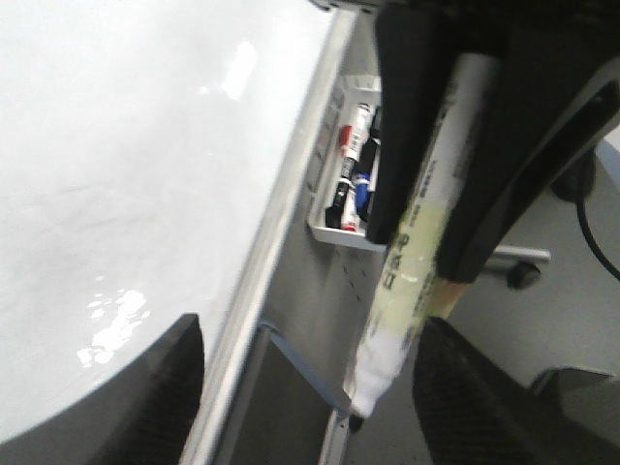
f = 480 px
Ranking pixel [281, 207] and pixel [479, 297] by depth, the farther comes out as pixel [479, 297].
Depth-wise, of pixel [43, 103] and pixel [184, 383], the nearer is pixel [184, 383].
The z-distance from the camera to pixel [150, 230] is 0.269 m.
